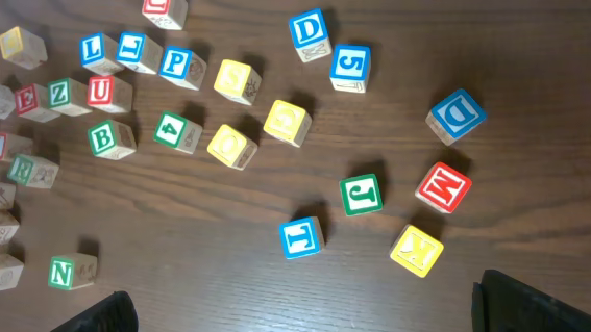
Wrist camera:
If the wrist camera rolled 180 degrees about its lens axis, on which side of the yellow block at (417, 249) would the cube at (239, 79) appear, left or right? right
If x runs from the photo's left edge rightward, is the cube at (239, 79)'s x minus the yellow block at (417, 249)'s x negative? yes
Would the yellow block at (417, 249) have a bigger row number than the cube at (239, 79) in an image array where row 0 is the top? yes
